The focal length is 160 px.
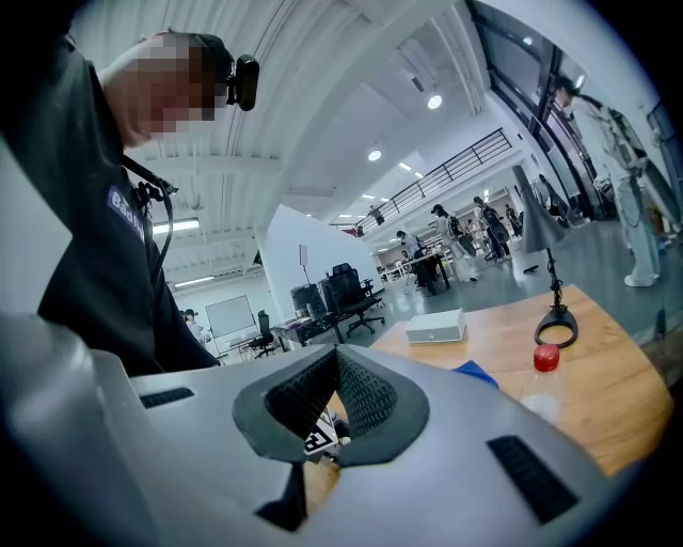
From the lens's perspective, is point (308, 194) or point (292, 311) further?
point (308, 194)

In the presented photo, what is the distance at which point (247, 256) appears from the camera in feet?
12.899

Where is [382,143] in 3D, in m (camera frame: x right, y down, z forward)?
(1.060, -3.165, 3.371)

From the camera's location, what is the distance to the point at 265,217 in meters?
2.668

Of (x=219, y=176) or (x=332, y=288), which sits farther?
(x=332, y=288)

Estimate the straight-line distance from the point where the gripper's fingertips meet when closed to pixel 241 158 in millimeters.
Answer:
2311

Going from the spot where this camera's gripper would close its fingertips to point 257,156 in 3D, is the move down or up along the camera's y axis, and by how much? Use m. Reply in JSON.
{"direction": "up", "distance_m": 1.485}

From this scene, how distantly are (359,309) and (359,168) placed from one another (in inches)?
145.54

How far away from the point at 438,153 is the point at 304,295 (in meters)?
6.054

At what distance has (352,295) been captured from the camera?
106.42 inches

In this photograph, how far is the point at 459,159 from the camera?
12.630ft

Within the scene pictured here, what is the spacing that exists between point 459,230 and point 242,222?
163.02 inches

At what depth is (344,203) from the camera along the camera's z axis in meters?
4.508

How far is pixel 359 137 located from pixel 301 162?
7.310ft

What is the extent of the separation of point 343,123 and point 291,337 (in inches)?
149.21

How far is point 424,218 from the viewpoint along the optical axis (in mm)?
4998

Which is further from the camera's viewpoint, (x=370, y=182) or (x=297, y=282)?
(x=370, y=182)

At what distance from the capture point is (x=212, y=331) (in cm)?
331.9

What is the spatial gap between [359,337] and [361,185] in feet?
13.147

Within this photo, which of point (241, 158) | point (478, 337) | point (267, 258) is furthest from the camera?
point (267, 258)

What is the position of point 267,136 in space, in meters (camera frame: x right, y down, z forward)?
(-0.835, -1.534, 1.442)

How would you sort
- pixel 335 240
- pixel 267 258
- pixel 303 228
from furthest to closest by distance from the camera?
pixel 335 240, pixel 303 228, pixel 267 258

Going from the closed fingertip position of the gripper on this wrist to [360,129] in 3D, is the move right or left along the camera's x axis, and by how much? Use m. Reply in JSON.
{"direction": "right", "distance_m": 0.434}

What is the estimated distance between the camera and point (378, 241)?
16.804ft

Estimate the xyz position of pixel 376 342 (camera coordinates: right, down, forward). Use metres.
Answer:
(0.205, 0.413, 0.865)

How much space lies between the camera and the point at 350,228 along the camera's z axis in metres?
5.233

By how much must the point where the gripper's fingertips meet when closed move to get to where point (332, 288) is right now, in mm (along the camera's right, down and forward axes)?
(-124, 263, 2569)
